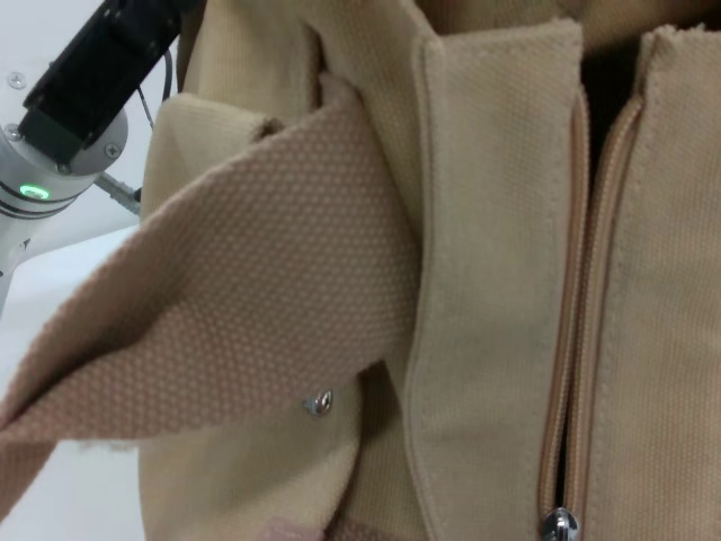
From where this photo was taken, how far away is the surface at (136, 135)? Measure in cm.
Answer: 78.2 centimeters
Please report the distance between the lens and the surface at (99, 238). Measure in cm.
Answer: 81.8 centimeters
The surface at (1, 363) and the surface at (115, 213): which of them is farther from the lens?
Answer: the surface at (115, 213)
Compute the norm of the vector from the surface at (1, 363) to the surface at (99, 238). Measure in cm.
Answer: 24.6 centimeters
